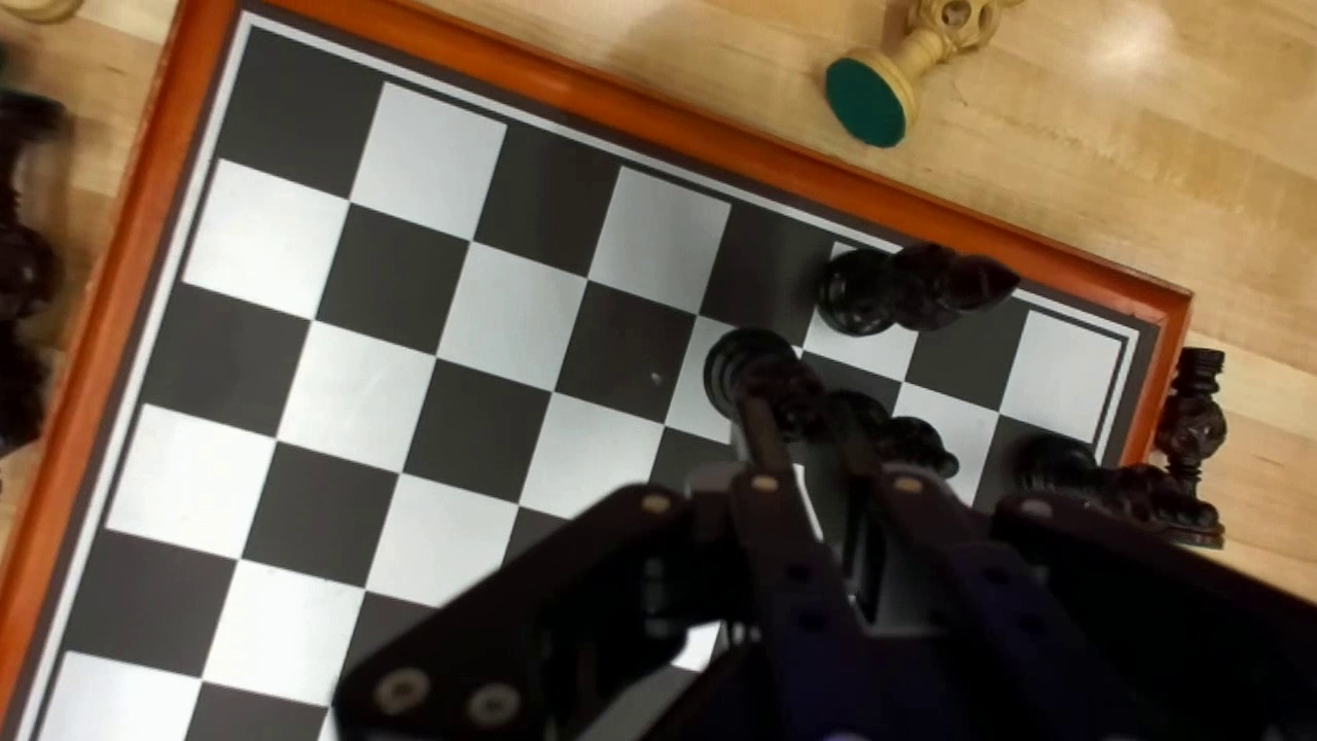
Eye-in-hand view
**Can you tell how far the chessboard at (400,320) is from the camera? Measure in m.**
0.246

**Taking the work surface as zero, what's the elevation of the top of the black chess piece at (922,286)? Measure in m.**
0.102

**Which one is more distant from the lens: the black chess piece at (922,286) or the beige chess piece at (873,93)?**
beige chess piece

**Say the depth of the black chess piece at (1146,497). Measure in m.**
0.230

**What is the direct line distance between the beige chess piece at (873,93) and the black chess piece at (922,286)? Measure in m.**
0.089

